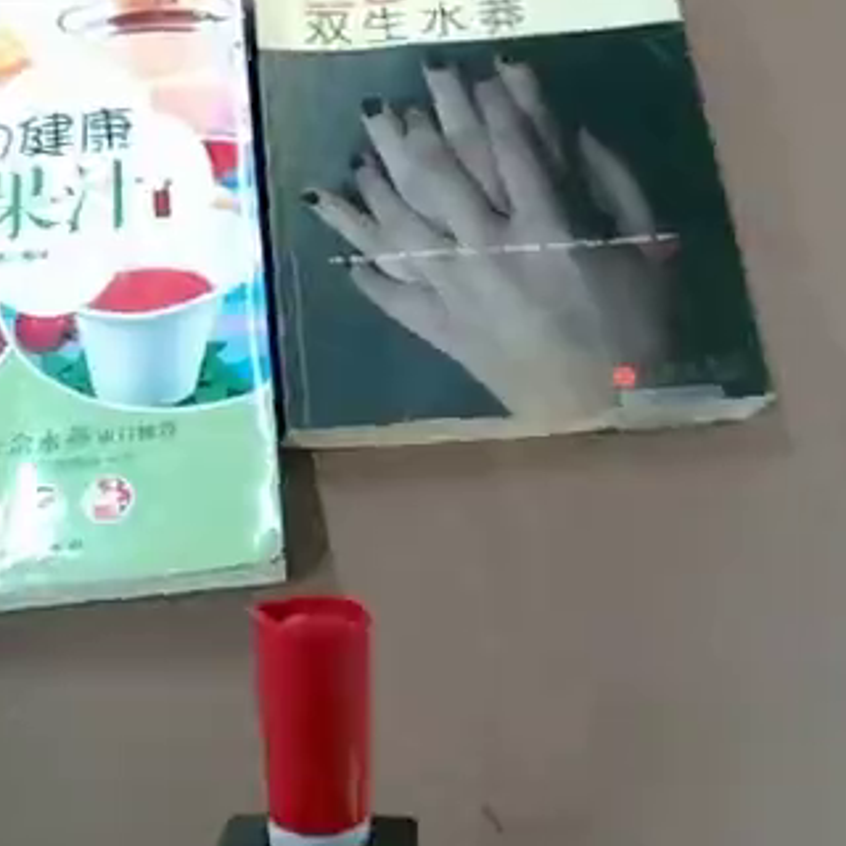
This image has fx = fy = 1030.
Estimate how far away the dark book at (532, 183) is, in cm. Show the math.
Actual size: about 16.1 cm
Edge pixels: (270, 205), (718, 169)
Apparent size = sqrt((718 - 270)^2 + (205 - 169)^2) = 449 px
Distance from the camera = focal length * actual size / apparent size = 1030 * 16.1 / 449 = 36.9 cm
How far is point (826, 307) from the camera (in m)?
0.363
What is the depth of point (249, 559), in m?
0.305
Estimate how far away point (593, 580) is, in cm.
32.8
